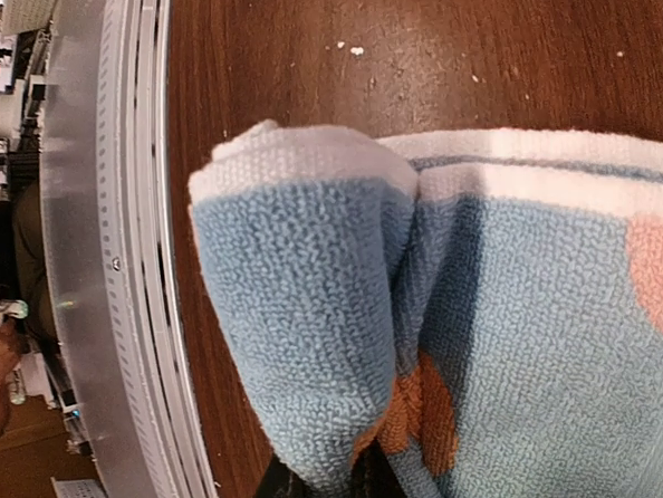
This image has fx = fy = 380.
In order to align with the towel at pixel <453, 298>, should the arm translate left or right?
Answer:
right
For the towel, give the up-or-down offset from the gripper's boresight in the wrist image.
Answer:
0.044 m up
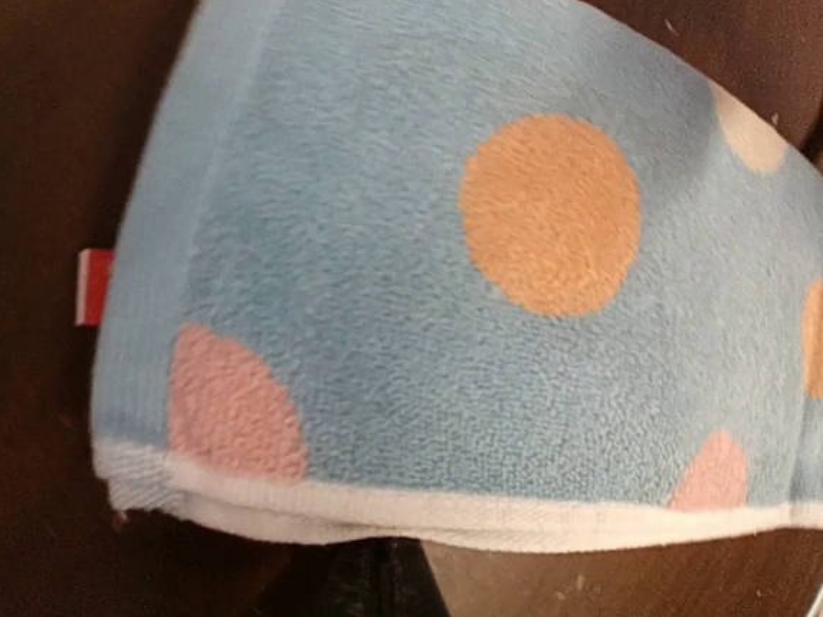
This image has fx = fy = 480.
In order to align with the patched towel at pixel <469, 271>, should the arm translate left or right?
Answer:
right
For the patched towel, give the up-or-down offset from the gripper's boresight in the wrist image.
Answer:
0.047 m up
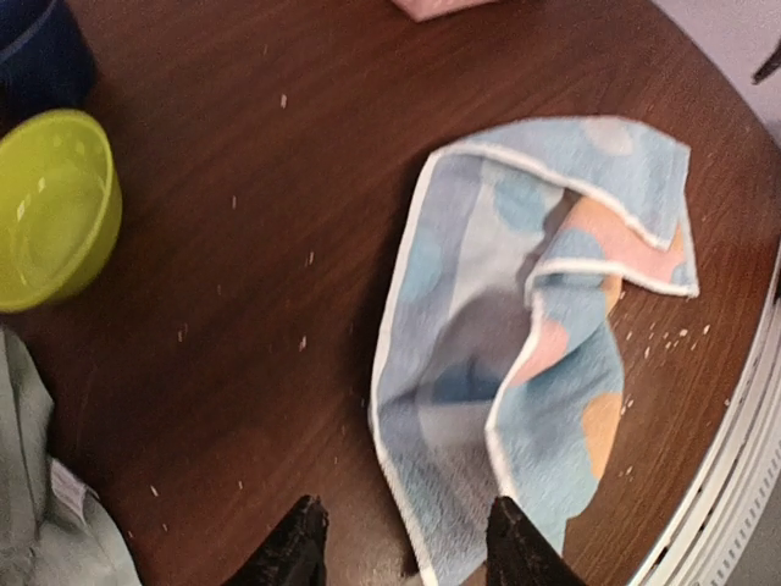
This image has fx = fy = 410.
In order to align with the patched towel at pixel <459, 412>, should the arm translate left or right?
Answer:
right
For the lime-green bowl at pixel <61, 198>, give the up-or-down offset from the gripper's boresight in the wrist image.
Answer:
0.069 m up
